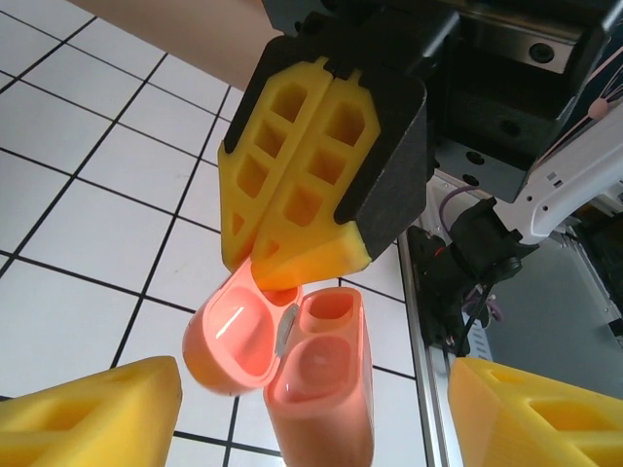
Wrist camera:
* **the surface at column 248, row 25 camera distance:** 60.1 centimeters
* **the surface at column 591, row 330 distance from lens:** 70.9 centimeters
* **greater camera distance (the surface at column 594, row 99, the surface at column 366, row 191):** the surface at column 594, row 99
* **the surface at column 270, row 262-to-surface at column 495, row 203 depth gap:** 33.4 centimeters
